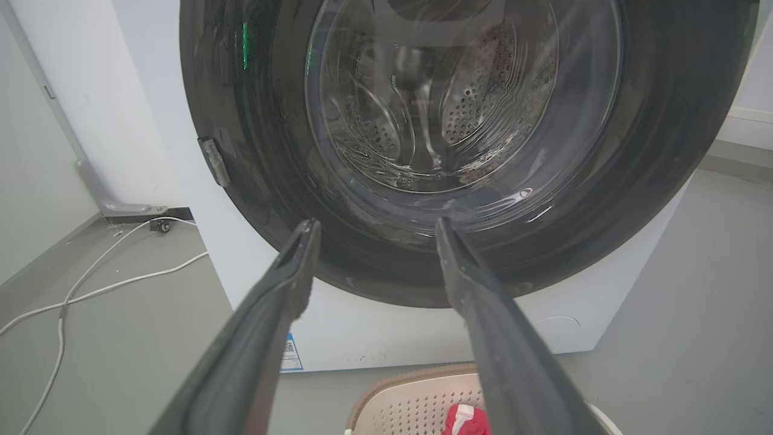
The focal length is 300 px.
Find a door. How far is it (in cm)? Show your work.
Position in the image: (652, 151)
Edge pixels: (202, 154), (705, 154)
Size in the image = 705 - 202 = 503 px
Actual size ≈ 48.6 cm
Depth = focal length · actual size / size in the image = 300 · 48.6 / 503 = 29.0 cm
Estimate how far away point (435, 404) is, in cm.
42.7
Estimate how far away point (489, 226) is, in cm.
37.1
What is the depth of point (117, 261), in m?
0.869
